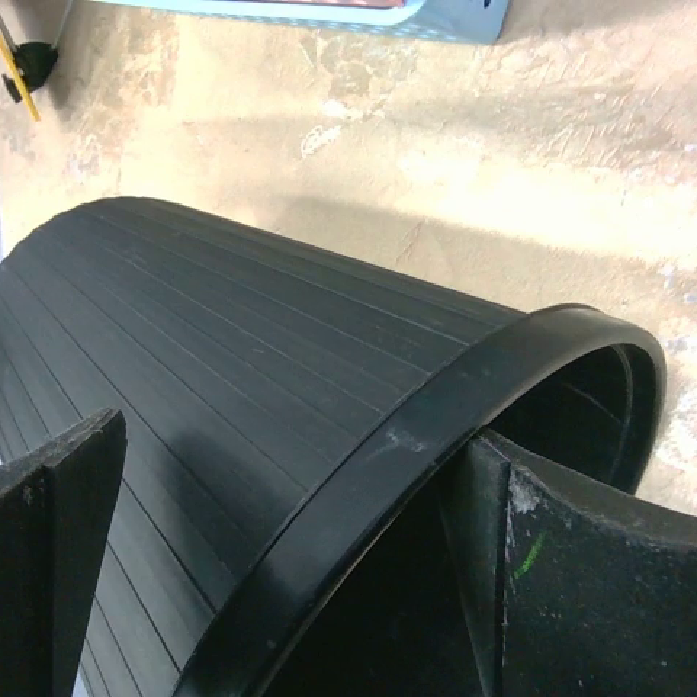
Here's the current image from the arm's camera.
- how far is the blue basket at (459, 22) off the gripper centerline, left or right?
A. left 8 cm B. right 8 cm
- B
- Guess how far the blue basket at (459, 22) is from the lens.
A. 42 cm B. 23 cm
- B
